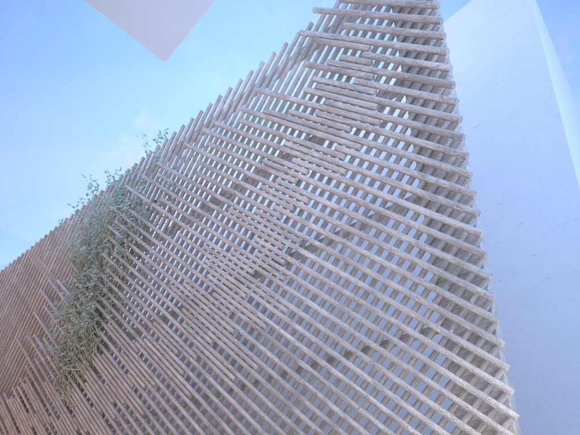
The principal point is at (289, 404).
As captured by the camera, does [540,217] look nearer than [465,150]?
No

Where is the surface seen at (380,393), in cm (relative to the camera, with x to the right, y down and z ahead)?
(71, -9, 365)

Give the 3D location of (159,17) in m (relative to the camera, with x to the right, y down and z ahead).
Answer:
(-0.84, -2.48, 2.98)

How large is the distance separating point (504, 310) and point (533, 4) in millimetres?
2311

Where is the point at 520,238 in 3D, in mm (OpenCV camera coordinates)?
(1526, -1101, 3089)

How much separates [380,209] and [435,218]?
34 centimetres

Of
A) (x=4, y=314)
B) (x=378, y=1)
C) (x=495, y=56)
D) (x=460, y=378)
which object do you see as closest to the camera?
(x=460, y=378)

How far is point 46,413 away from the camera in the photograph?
14.7ft

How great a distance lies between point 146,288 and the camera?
393 centimetres

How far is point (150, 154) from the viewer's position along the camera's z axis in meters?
4.28

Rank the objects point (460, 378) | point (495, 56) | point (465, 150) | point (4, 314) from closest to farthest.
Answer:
point (460, 378), point (465, 150), point (495, 56), point (4, 314)

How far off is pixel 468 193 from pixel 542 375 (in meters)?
1.24

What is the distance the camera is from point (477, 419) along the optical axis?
2.16m

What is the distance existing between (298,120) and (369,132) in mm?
559

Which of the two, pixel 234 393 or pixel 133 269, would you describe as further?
pixel 133 269

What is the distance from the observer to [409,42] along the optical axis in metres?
2.73

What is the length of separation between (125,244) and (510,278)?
309cm

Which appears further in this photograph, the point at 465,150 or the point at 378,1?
the point at 378,1

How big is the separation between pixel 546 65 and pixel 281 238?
2167mm

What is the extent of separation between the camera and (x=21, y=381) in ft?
16.1

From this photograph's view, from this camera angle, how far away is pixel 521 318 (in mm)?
3006

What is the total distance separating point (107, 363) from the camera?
396cm

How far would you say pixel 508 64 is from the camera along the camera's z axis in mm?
3326
